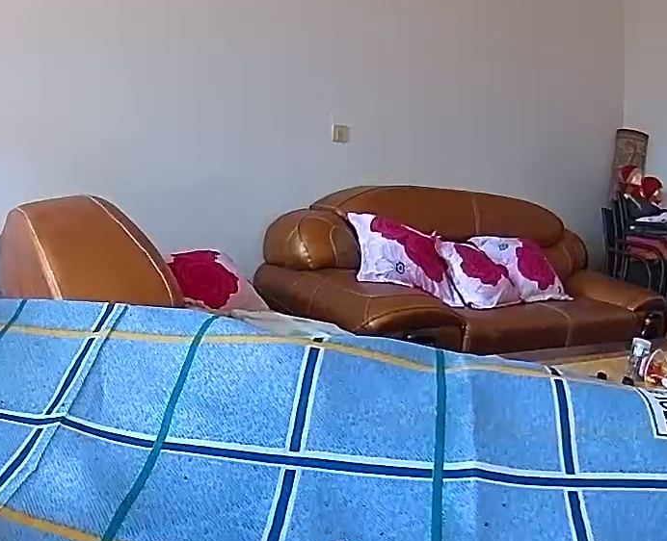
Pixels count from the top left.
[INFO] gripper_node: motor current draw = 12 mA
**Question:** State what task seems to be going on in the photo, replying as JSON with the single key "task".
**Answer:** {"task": "possibly handling or spreading out a cloth"}

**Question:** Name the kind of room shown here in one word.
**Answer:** Lounge

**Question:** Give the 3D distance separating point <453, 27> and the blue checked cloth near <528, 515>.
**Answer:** 342 centimeters

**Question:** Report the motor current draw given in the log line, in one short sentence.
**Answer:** The motor current draw is 12 mA.

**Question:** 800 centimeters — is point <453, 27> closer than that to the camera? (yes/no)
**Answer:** yes

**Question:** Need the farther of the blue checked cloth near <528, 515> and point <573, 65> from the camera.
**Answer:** point <573, 65>

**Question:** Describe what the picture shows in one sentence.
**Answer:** A blue cloth with white, navy, green and yellow lines fills the foreground, with brown leather seating and floral cushions against a plain wall behind it.

